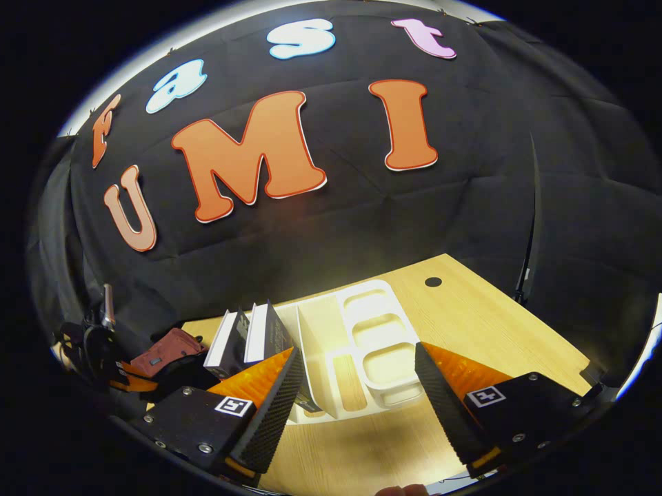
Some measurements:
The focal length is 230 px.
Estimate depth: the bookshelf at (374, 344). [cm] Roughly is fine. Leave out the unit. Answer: 30
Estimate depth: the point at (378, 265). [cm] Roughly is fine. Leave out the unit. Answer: 70
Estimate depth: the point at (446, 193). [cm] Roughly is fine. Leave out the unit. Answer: 57
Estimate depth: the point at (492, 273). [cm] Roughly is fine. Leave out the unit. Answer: 72
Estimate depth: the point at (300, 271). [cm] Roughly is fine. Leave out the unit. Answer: 65
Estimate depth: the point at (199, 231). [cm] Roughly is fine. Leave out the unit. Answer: 52
